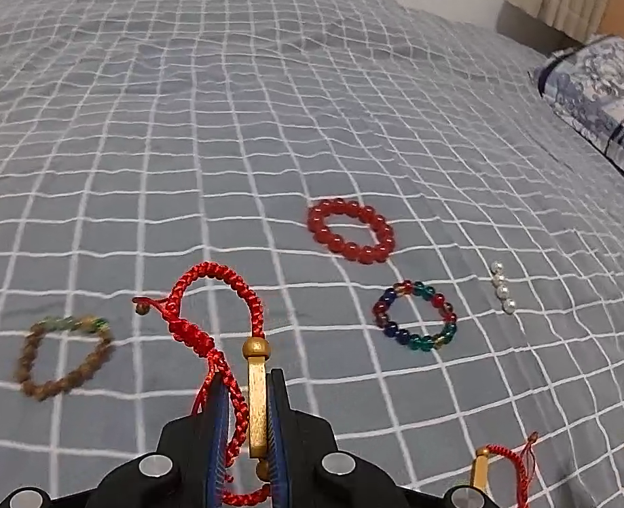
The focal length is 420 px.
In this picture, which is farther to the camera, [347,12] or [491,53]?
[491,53]

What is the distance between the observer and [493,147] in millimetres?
591

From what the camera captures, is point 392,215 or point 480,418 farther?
point 392,215

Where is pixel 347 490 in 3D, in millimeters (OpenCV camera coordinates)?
(8, 42, 66)

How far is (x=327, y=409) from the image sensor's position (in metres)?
0.229

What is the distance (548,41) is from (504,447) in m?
1.425

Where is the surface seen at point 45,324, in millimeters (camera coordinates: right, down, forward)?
(-162, 42, 216)

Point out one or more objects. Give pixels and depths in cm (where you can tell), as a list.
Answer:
- brown bead bracelet [63,348]
- grey checked bedspread [178,112]: 46.8 cm
- gold tube [257,398]: 11.0 cm
- multicolour glass bead bracelet [414,315]
- short pearl string [502,287]
- red bead bracelet [350,232]

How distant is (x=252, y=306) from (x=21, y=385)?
0.525 ft

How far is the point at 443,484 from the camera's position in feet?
0.690

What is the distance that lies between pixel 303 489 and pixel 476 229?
1.227 feet

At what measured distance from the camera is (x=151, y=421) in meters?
0.201

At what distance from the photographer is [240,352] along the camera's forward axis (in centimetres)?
24.1

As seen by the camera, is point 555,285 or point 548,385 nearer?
point 548,385

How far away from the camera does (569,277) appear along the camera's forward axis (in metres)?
0.380

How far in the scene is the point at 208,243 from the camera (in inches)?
11.77

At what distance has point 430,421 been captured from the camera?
24.0cm

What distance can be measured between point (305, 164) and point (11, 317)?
0.303 m
